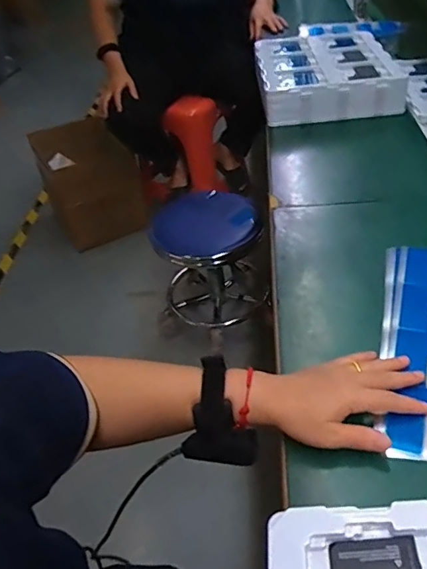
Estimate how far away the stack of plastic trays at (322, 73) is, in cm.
105.4
